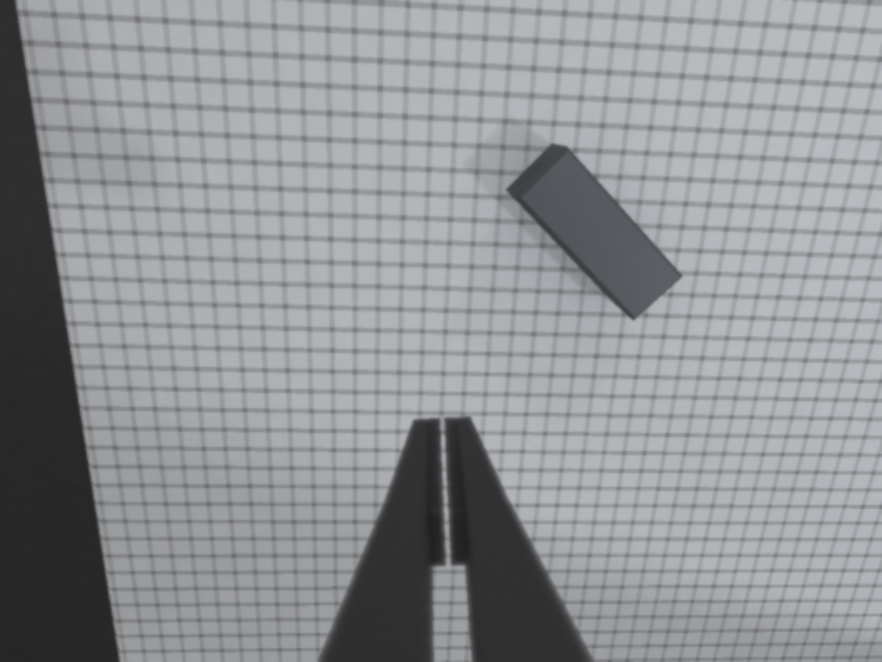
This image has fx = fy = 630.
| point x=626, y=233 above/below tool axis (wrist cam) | up: 2cm |
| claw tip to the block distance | 11cm |
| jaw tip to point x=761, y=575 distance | 24cm |
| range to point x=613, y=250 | 22cm |
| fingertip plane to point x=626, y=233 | 10cm |
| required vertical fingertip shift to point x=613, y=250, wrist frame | up: 2cm |
